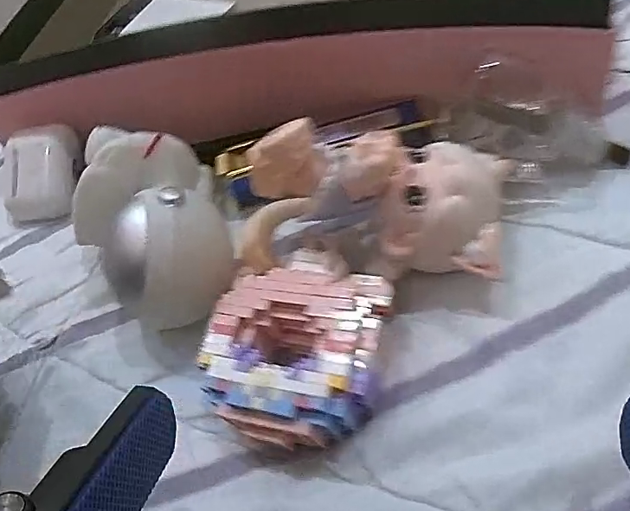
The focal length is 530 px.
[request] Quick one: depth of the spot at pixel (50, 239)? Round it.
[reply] 21 centimetres
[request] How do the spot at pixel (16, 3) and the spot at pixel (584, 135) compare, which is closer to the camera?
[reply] the spot at pixel (584, 135)
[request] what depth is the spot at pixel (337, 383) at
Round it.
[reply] 13 centimetres
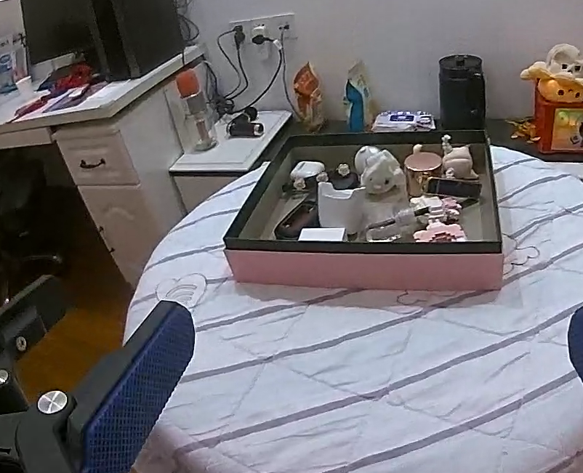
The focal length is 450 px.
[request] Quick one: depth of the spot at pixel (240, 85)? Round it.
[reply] 155 centimetres
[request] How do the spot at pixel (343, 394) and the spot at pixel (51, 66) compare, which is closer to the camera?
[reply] the spot at pixel (343, 394)
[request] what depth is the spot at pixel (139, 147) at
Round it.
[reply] 126 centimetres
